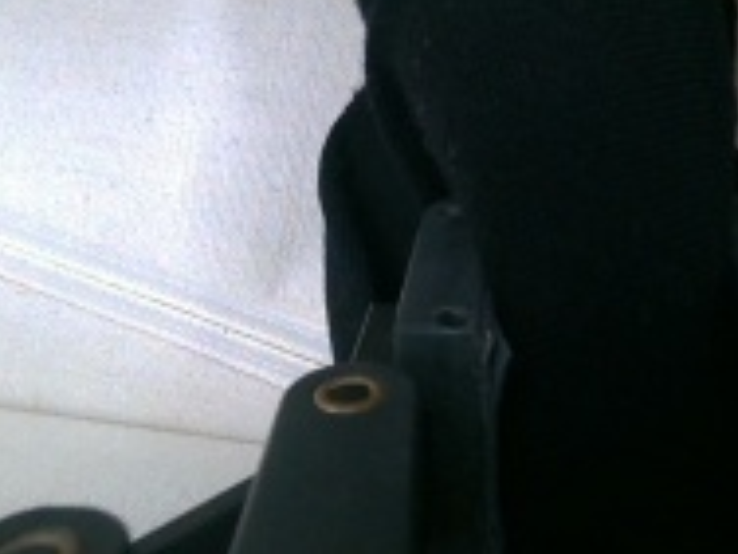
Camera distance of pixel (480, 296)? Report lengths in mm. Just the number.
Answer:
83
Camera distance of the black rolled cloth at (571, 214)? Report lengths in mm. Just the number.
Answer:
81
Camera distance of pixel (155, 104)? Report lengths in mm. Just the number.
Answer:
168
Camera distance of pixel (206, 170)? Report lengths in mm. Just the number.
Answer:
168
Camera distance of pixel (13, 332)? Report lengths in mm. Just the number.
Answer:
180
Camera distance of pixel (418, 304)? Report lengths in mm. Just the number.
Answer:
83
